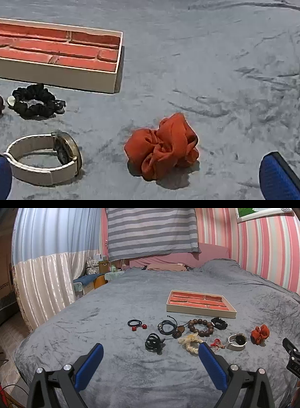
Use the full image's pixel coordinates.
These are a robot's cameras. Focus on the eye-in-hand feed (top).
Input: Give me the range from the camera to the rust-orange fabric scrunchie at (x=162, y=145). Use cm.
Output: Roughly 29.7 cm
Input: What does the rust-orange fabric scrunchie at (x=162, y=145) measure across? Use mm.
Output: Roughly 51 mm
